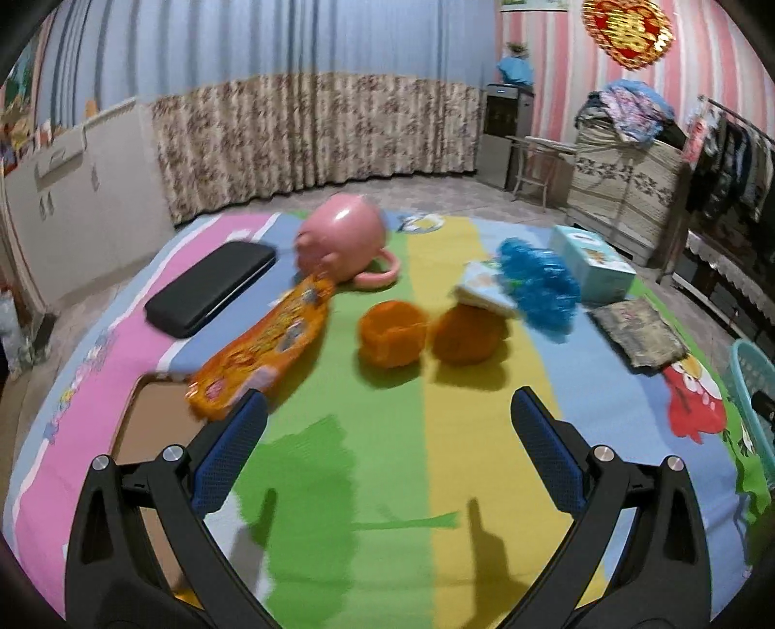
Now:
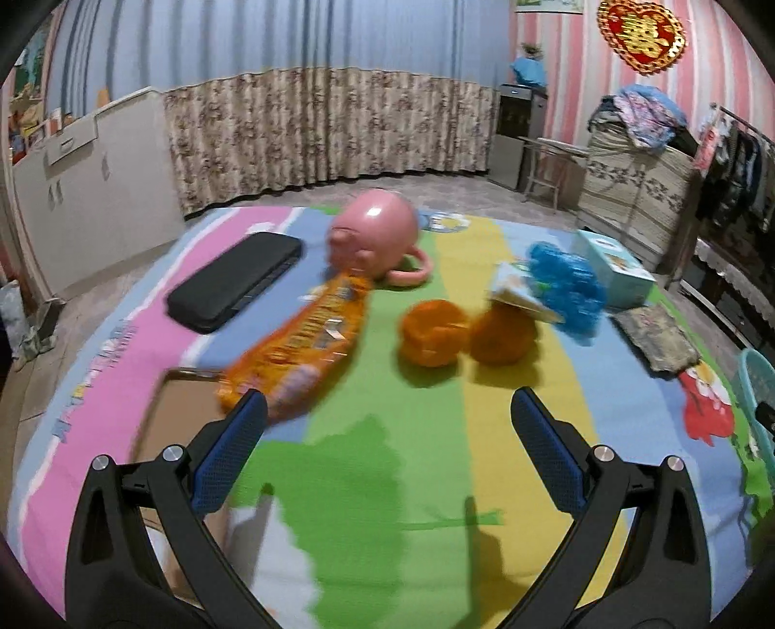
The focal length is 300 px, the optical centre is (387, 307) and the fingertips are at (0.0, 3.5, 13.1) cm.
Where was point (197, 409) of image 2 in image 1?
[170, 411]
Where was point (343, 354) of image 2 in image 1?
[303, 357]
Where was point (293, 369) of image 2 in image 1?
[256, 372]
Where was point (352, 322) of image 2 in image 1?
[314, 325]
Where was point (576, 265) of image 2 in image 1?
[548, 260]
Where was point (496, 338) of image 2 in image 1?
[458, 338]
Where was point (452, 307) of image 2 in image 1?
[411, 308]
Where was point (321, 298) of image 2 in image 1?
[286, 303]
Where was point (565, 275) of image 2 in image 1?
[536, 271]
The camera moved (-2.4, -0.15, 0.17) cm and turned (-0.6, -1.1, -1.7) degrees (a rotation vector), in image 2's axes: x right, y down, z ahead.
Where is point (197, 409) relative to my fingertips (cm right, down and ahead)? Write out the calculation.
In image 1: (170, 411)
Lens distortion: too large to triangulate
Depth ≈ 15.6 cm
Right of the camera ≈ -12.1 cm
Down from the camera ≈ 6.5 cm
Offset = (right, down, depth) − fingertips = (-12.1, 6.5, 15.6) − (0.0, 3.5, 13.1) = (-12.1, 3.0, 2.5) cm
Between the fingers? no
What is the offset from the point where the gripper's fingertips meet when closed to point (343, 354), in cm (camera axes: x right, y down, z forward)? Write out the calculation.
In image 1: (303, 357)
Lens distortion: too large to triangulate
Depth ≈ 18.7 cm
Right of the camera = (x − centre x) × depth ÷ focal length = (343 − 387) × 18.7 ÷ 300 = -2.7 cm
Down from the camera = (y − centre y) × depth ÷ focal length = (354 − 307) × 18.7 ÷ 300 = 2.9 cm
Offset = (right, down, depth) − fingertips = (-2.7, 2.9, 18.7) − (0.0, 3.5, 13.1) = (-2.7, -0.6, 5.6) cm
Between the fingers? no
